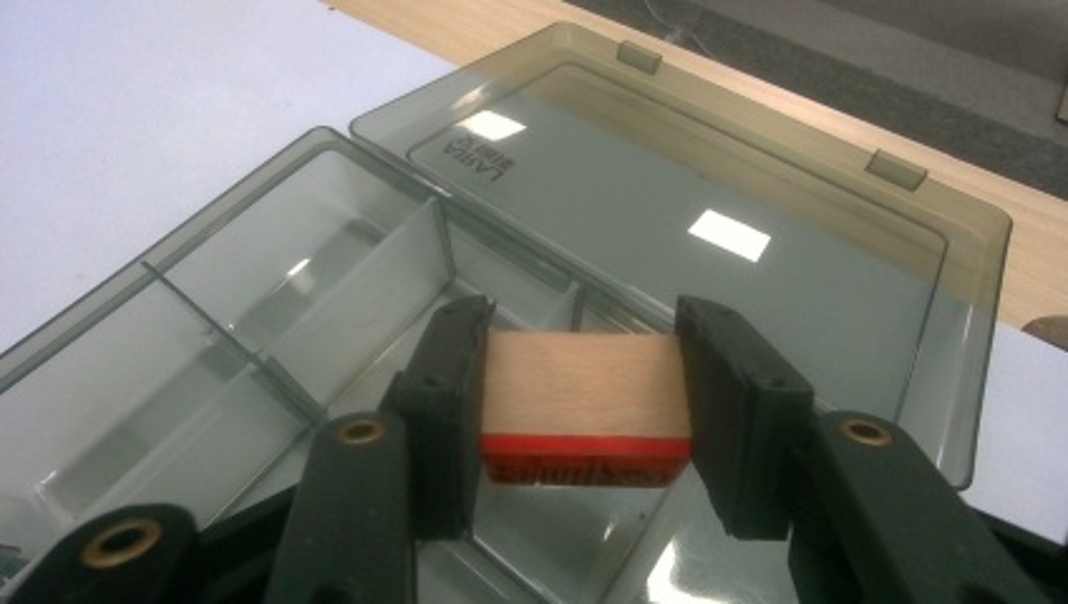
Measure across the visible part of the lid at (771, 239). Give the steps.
Actual span ≈ 22.7 cm
Edges: (452, 74), (989, 352)
Apparent span = √((989 − 452)² + (352 − 74)²) = 605 px
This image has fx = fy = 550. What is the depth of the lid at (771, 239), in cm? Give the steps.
Depth = focal length × actual span ÷ apparent span = 550 × 22.7 ÷ 605 = 20.6 cm
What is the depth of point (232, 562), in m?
0.06
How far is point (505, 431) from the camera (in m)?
0.08
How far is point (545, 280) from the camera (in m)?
0.18
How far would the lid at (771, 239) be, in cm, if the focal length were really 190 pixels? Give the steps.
Depth = focal length × actual span ÷ apparent span = 190 × 22.7 ÷ 605 = 7.1 cm
